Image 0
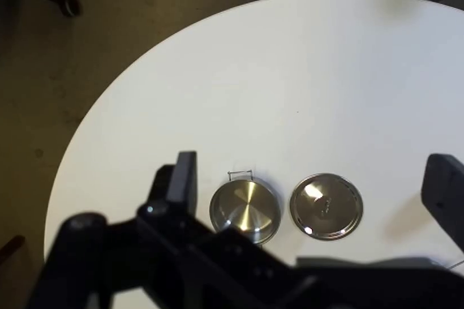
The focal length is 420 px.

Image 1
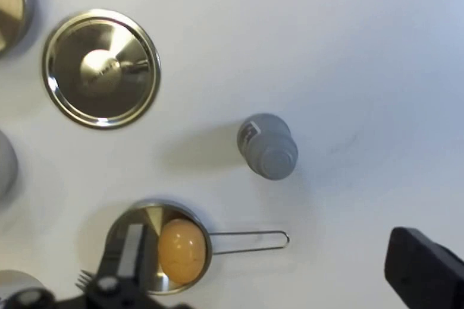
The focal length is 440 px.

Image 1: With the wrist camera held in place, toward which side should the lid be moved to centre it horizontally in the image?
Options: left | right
right
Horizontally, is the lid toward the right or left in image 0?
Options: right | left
right
